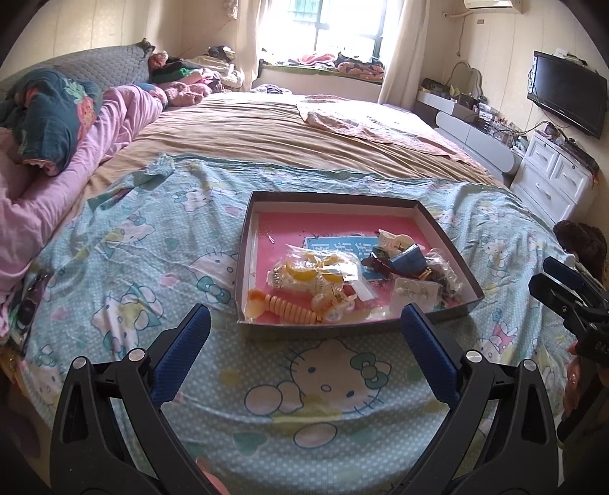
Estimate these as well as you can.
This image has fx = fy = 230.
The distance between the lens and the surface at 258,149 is sixty centimetres.
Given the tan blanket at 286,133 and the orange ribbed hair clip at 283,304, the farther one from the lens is the tan blanket.
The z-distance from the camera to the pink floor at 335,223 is thirty-seven centimetres.
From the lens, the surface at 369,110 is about one hundred twenty-two centimetres away.
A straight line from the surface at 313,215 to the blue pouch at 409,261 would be seventeen centimetres long.
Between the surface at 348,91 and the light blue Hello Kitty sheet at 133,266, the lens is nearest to the light blue Hello Kitty sheet at 133,266.
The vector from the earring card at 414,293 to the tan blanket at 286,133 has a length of sixty-six centimetres.
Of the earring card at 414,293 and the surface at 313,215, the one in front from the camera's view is the earring card at 414,293.
